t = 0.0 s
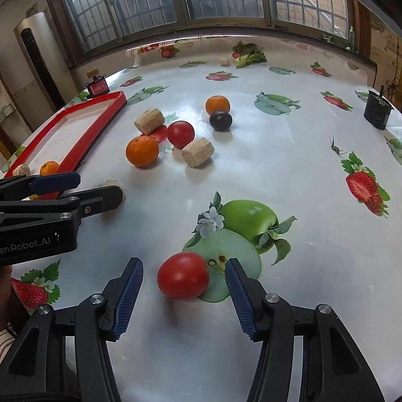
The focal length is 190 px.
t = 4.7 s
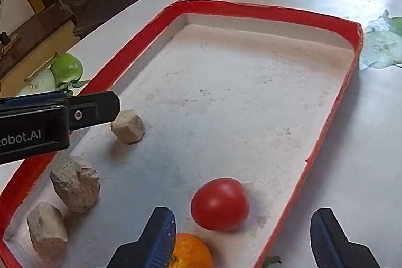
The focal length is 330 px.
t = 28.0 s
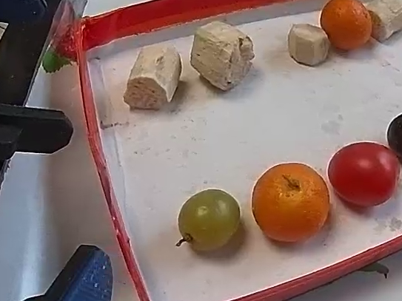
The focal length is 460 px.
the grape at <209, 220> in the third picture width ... 3 cm
